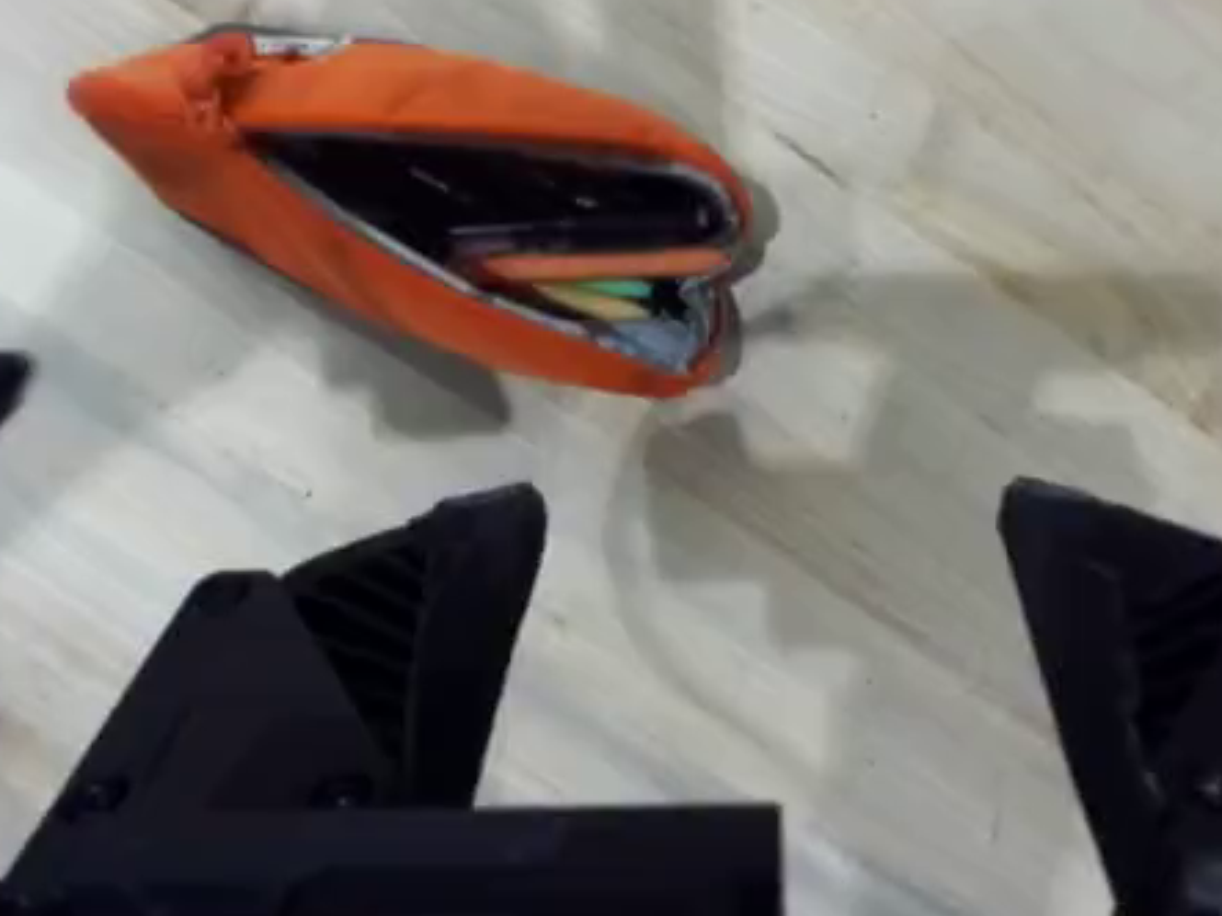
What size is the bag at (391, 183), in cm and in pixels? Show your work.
Real span ≈ 22.0 cm
Endpoints: (70, 87), (727, 285)
Span in pixels = √((727 - 70)² + (285 - 87)²) = 686 px
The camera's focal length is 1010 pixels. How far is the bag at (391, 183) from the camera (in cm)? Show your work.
Distance = focal length × real span / span in pixels = 1010 × 22.0 / 686 = 32.4 cm
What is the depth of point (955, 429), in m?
0.400
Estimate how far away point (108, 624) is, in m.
0.424
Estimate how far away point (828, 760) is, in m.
0.418
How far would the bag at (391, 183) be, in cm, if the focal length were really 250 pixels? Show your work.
Distance = focal length × real span / span in pixels = 250 × 22.0 / 686 = 8.0 cm
